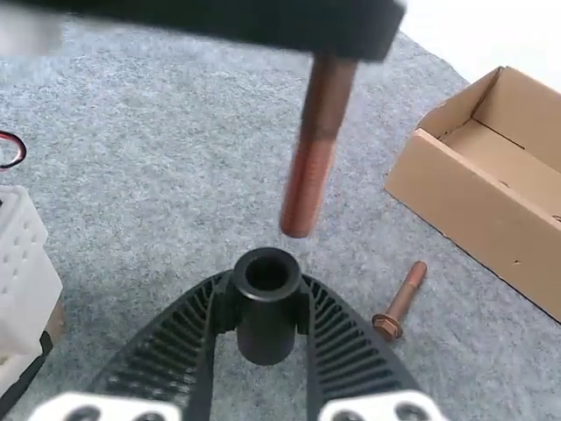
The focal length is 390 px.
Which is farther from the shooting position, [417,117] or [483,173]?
[417,117]

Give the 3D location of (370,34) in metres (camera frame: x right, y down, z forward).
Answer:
(0.015, -0.033, 0.075)

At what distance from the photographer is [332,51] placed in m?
0.071

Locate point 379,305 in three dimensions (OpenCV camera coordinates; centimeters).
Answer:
(6.4, 6.7, 27.9)

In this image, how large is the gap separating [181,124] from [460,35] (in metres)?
0.378

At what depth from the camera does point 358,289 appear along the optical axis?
0.283 meters

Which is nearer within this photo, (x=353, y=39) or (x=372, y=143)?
(x=353, y=39)

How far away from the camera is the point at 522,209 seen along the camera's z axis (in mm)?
272

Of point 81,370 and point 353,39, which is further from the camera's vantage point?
point 81,370

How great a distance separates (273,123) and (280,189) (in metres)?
0.082

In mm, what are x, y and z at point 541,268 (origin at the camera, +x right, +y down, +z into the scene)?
(181, 42, 284)

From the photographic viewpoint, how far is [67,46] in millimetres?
391

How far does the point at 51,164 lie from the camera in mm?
296

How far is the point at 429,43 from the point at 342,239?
0.376 m

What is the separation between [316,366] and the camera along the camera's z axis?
3.42 inches

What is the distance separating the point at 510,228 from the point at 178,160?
25.9 cm

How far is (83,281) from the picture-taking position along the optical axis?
245 millimetres

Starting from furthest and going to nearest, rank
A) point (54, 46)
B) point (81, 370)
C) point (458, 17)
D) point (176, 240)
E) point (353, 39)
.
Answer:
point (458, 17)
point (54, 46)
point (176, 240)
point (81, 370)
point (353, 39)

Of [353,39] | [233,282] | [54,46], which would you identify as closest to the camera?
[353,39]

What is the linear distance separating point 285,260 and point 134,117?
0.287 metres

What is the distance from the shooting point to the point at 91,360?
0.721 feet

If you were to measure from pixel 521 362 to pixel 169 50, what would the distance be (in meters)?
0.422

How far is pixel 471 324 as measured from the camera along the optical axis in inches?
11.16
